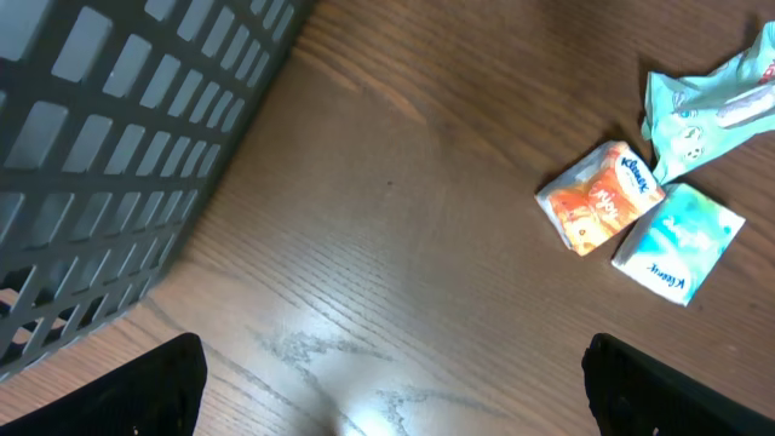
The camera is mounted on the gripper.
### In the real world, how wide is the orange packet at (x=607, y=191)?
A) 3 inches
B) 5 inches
A

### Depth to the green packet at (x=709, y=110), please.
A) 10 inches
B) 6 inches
A

